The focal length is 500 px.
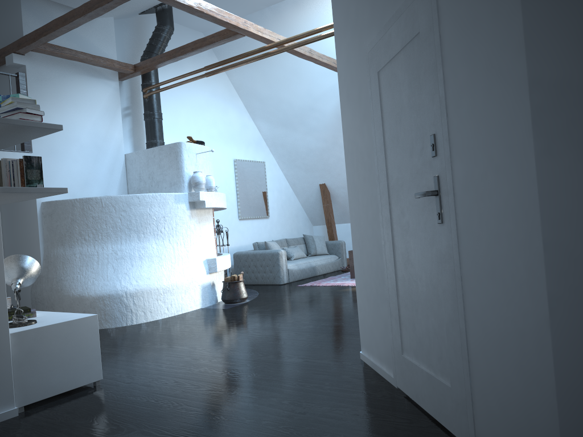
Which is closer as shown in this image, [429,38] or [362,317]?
[429,38]

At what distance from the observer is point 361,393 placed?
300 centimetres

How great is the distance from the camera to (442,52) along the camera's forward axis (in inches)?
83.7

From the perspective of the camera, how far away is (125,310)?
600cm

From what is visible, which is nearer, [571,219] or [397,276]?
[571,219]

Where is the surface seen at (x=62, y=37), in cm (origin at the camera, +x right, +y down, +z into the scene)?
(-315, -249, 693)

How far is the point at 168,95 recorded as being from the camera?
28.5 ft

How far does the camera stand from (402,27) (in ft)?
8.22

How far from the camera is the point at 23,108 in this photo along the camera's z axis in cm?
340

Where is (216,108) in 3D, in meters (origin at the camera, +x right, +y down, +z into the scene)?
(-1.43, -2.10, 9.65)

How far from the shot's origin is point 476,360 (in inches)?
81.0

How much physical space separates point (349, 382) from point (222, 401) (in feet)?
2.63

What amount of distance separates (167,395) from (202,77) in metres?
4.82

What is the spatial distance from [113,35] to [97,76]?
758 millimetres

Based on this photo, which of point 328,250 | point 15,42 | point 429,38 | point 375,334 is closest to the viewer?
point 429,38

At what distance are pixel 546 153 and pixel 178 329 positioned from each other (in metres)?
4.62

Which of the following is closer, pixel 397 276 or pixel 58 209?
pixel 397 276

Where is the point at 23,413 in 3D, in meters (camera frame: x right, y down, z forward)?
(-1.67, 1.22, 3.14)

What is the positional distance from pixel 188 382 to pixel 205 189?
4188 millimetres

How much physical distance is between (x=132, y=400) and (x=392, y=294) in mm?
1779

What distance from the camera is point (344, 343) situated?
423 centimetres

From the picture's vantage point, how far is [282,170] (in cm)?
1123

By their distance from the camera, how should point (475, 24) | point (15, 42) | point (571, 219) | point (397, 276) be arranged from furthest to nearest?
point (15, 42)
point (397, 276)
point (475, 24)
point (571, 219)
